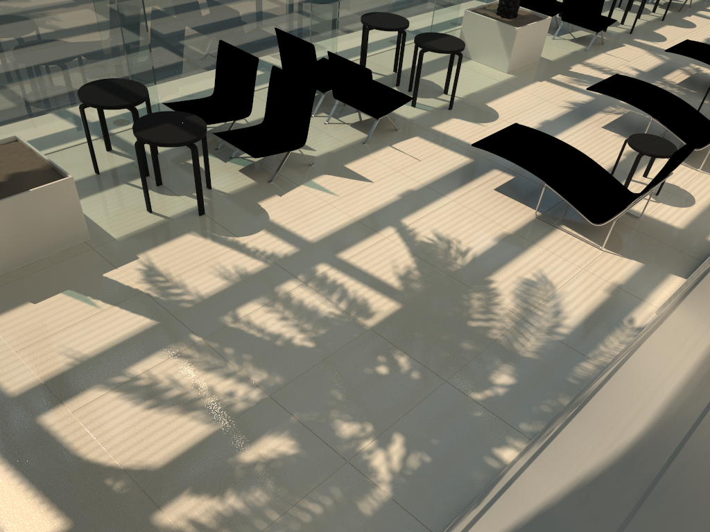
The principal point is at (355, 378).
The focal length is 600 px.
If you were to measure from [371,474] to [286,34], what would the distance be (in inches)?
236

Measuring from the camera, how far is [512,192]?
6.95 m

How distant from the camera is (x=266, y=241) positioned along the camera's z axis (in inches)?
233

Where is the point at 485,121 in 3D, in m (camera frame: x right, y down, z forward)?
(1.78, -3.50, 8.22)

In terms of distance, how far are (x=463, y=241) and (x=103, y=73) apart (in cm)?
436

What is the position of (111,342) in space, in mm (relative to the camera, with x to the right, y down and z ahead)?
(-1928, -285, 4795)

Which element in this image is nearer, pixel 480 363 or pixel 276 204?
pixel 480 363

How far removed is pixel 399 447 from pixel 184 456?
1500 mm

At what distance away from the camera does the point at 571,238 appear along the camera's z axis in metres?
6.40

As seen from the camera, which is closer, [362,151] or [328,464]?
[328,464]

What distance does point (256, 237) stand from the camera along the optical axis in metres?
5.94

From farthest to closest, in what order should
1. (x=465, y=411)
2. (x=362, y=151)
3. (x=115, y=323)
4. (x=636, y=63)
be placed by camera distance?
(x=636, y=63)
(x=362, y=151)
(x=115, y=323)
(x=465, y=411)

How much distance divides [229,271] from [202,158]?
212 centimetres

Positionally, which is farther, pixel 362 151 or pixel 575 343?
pixel 362 151

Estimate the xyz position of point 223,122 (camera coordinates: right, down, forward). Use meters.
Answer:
(-1.50, -2.93, 6.90)

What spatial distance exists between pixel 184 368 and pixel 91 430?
820 mm

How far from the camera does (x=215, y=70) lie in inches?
301

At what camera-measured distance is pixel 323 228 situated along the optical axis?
6.13m

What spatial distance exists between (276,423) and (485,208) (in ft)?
12.3

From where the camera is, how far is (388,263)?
582cm

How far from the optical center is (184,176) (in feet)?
21.7

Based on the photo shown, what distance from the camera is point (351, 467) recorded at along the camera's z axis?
4.17 meters

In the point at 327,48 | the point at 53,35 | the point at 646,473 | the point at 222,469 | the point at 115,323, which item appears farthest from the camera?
the point at 327,48
